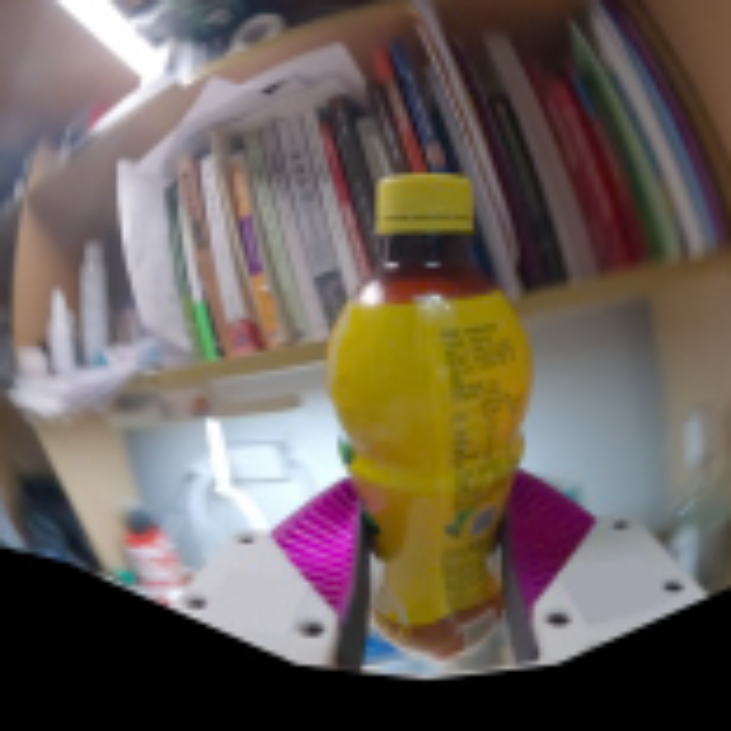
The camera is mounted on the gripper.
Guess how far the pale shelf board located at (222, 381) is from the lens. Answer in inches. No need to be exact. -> Looks like 16 in.
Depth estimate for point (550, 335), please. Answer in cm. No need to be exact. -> I'd say 62 cm.
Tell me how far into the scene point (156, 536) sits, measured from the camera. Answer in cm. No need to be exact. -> I'd say 66 cm.
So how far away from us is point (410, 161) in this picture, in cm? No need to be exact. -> Its depth is about 35 cm.
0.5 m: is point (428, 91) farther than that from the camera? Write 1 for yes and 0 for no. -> 0
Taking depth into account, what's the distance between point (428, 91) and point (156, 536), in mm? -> I get 828 mm.
